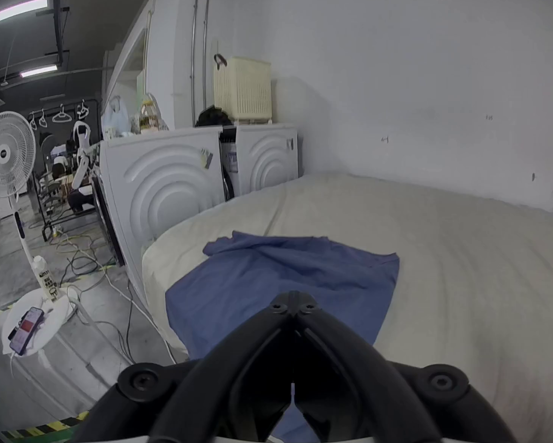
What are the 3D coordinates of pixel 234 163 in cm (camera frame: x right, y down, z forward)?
(-22.3, -30.3, 109.0)

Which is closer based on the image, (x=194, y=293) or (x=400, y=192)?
(x=194, y=293)

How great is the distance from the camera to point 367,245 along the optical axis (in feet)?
1.756

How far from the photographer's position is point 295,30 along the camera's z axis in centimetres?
121.9

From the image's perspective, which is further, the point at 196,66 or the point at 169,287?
the point at 196,66

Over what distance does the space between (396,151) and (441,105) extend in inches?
15.85

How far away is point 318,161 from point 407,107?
0.738m

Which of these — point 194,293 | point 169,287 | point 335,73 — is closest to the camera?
point 194,293

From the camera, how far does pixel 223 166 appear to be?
1131mm

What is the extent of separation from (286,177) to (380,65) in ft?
3.188

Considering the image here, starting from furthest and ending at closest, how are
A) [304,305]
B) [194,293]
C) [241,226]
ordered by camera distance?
[241,226]
[194,293]
[304,305]

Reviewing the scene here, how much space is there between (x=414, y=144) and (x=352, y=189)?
1.746 ft

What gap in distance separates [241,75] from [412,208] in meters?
1.290

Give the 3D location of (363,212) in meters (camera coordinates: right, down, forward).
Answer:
(0.310, -0.028, 0.724)

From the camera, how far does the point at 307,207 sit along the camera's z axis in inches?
31.85

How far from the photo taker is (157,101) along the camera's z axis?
167.9 cm

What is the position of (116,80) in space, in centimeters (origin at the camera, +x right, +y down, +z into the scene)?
(-334.4, -272.1, 294.6)

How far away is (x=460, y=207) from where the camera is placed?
27.60 inches

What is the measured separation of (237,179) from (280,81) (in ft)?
3.276

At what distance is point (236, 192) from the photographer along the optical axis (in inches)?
45.97

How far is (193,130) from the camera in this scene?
84.5 cm

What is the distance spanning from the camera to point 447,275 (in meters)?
0.374

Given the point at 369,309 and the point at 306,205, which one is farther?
the point at 306,205
